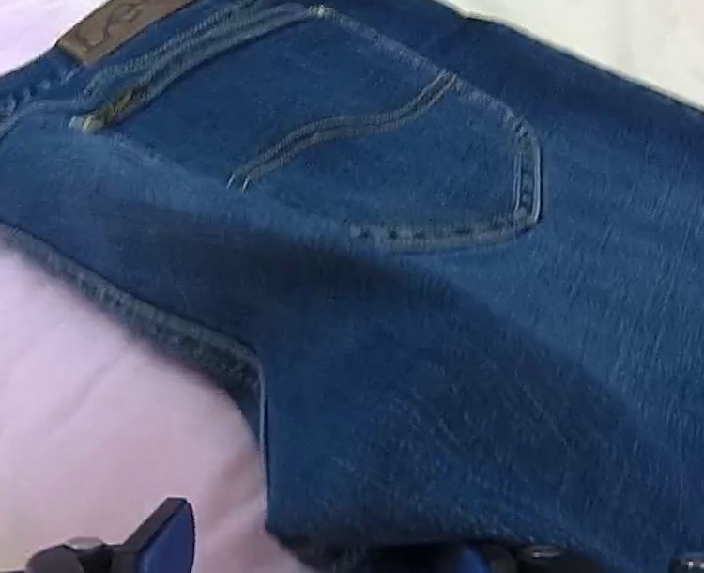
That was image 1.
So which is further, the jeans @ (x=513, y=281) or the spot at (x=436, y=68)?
the spot at (x=436, y=68)

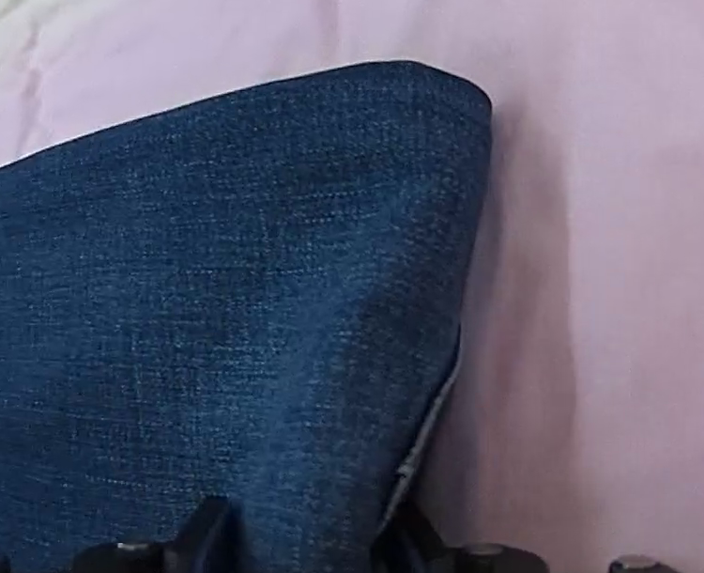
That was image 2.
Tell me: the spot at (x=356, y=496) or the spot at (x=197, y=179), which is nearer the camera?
the spot at (x=356, y=496)

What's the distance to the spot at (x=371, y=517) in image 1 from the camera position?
11.8 cm

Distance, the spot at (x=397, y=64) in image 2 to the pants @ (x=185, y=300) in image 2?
6.5 cm

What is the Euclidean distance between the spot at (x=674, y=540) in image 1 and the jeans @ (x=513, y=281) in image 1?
9.0 cm

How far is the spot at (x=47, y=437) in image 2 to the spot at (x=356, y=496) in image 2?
8.6 cm

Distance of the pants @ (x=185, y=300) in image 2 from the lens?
14.3 cm

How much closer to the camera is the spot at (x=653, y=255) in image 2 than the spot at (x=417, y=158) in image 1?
10.3 cm

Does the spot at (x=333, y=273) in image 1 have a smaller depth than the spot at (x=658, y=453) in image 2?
no

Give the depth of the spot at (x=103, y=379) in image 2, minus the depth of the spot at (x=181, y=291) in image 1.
-3.9 cm

